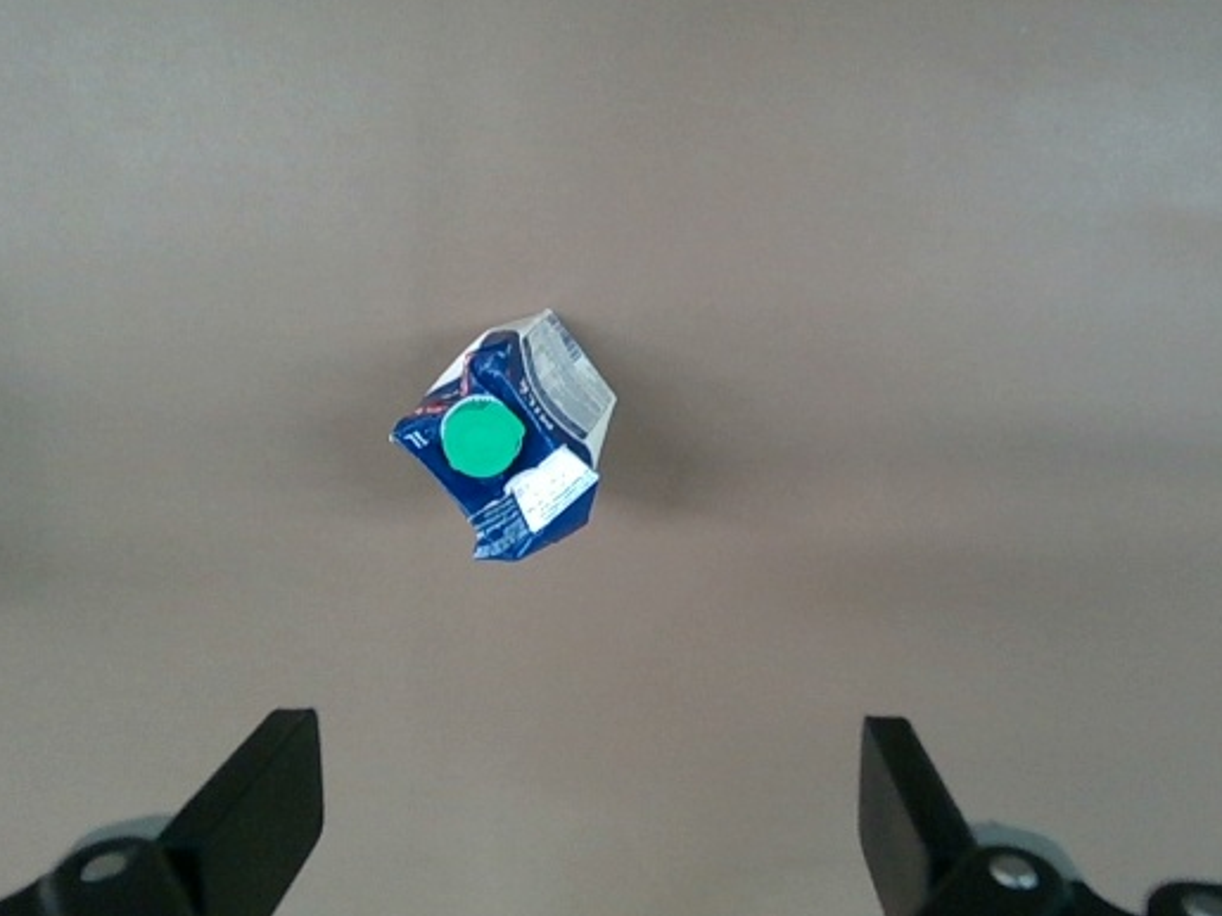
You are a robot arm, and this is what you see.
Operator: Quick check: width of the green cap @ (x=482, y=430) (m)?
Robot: 0.033 meters
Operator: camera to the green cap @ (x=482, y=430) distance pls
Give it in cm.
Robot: 37.4 centimeters
